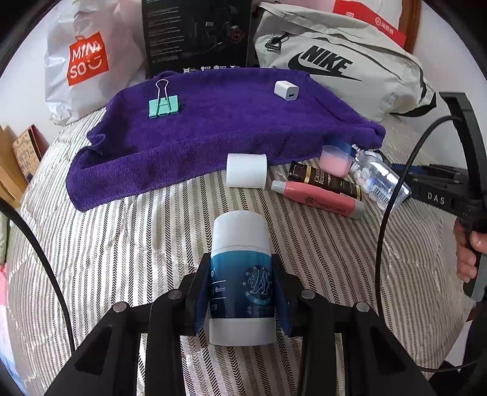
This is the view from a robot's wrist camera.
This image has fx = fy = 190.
Query: If a vertical crop line were drawn between the teal binder clip and the white charger cube at column 285, row 90, which side, left or right, should you keep to retain the white charger cube at column 285, row 90?
Result: right
Query: Answer true or false: the pink tube at column 317, row 197 is to the left of the teal binder clip.
Result: false
Query: After swapping the positions of the white cylinder at column 246, row 170 and the dark tube at column 326, row 181 in an editor, which side of the white cylinder at column 246, row 170 is the dark tube at column 326, row 181 on, right or left?
Result: left
Query: If paper is unrolled rightward across the image from beyond both, which of the white cylinder at column 246, row 170 or the dark tube at column 326, row 181 vanishes under it first?
Result: the white cylinder
